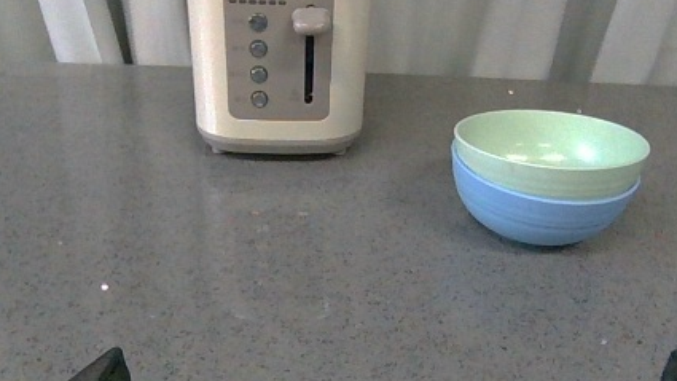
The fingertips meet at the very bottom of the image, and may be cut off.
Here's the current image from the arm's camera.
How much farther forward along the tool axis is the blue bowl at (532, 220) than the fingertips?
Roughly 300 millimetres.
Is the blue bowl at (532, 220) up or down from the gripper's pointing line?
You'd move down.
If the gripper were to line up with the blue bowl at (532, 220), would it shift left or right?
Right for the blue bowl at (532, 220).
